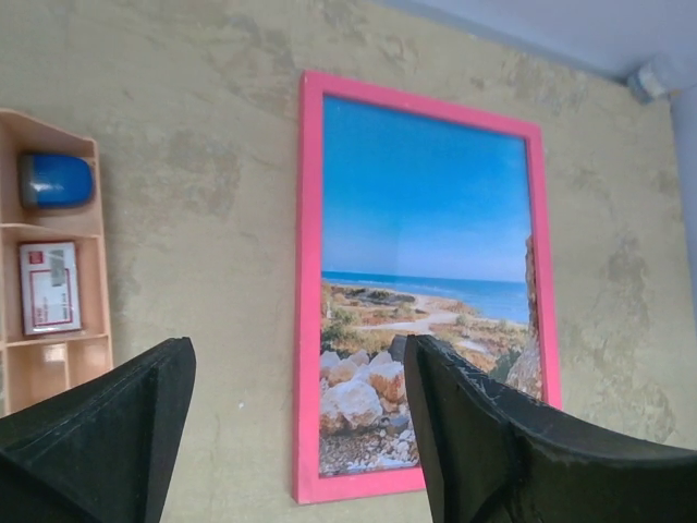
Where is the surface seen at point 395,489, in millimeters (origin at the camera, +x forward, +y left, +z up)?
(474, -47, -232)

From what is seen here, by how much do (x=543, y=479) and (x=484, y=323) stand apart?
20.41 inches

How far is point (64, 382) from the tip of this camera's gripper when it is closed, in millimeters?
289

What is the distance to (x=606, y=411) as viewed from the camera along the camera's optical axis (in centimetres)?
62.8

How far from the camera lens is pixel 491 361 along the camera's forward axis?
1.832 ft

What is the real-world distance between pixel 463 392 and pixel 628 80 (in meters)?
0.851

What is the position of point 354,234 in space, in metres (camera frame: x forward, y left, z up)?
(0.509, -0.006, 0.029)

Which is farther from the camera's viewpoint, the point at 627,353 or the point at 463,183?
the point at 627,353

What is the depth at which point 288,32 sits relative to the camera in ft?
1.707

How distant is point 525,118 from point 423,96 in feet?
0.555

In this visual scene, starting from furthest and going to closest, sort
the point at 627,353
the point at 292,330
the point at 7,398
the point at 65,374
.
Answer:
the point at 627,353
the point at 292,330
the point at 65,374
the point at 7,398

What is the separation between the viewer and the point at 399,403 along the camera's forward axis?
498 mm

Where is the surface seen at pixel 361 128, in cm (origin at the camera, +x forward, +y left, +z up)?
(53.4, -1.3, 15.1)

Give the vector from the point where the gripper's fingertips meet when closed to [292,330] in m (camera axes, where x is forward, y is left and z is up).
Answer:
(0.319, 0.042, -0.043)

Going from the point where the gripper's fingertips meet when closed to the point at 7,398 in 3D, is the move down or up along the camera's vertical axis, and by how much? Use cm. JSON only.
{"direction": "down", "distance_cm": 6.2}

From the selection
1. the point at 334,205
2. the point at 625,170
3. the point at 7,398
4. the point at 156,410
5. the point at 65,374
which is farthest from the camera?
the point at 625,170

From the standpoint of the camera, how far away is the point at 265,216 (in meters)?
0.474

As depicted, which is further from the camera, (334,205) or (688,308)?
(688,308)

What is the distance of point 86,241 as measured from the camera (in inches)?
14.60

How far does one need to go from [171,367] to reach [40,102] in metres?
0.399

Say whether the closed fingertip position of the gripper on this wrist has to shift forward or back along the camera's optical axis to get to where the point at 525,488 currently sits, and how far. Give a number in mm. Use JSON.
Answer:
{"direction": "back", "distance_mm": 77}

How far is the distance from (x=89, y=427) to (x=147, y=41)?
1.547ft

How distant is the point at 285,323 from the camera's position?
0.465 metres

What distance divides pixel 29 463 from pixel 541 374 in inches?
23.71

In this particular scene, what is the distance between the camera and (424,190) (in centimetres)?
55.7

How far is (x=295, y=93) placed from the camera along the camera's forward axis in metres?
0.512

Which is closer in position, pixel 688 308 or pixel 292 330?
pixel 292 330
